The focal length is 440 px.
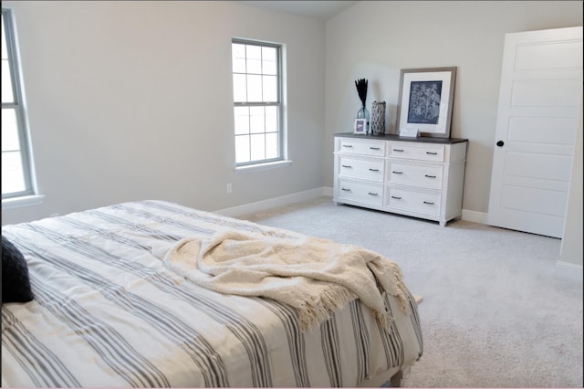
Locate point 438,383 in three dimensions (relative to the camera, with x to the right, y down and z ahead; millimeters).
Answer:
(631, 812, 1907)

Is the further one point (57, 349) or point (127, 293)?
point (127, 293)

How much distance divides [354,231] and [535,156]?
1.69 m

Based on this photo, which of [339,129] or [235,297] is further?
[339,129]

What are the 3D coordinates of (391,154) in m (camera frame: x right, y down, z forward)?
(1.05, -0.42, 4.65)

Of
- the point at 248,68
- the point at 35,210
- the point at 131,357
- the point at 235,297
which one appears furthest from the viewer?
the point at 248,68

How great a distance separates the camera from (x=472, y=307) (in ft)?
8.55

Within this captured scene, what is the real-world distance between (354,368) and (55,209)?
2.86 meters

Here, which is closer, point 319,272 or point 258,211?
point 319,272

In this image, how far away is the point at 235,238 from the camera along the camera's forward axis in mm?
1923

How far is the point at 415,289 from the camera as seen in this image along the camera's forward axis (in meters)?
2.93

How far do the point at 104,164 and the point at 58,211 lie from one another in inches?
20.2

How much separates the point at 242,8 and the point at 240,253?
11.5 feet

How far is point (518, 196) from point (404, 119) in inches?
57.4

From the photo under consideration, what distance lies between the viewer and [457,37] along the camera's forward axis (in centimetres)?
444

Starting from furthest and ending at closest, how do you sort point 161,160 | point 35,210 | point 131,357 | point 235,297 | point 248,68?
point 248,68 > point 161,160 > point 35,210 > point 235,297 > point 131,357

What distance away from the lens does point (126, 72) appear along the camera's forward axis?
375 cm

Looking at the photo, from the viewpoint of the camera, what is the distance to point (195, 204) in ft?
14.6

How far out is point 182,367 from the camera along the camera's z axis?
111 centimetres

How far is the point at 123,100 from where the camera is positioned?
376 cm

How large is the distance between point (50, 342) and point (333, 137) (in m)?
4.74

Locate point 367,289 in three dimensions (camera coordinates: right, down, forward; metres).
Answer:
(0.27, 0.34, 1.57)

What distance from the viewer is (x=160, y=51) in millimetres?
3943
